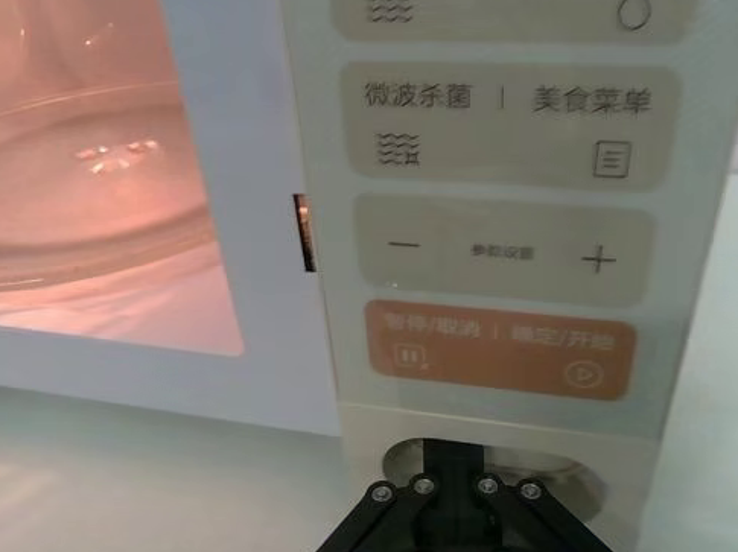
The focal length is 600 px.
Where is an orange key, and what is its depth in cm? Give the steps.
Position in the image: (498, 356)
Edge pixels: (367, 338), (632, 363)
Span in the image = √((632 − 367)² + (363 − 338)²) = 266 px
Actual span ≈ 5.9 cm
Depth = focal length × actual span / span in the image = 600 × 5.9 / 266 = 13.3 cm
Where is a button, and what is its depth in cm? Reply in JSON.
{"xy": [566, 481], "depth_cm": 16.2}
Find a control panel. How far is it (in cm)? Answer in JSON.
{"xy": [498, 155], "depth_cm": 11.0}
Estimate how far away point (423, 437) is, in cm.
16.0
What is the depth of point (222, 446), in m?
0.225
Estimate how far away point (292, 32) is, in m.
0.107
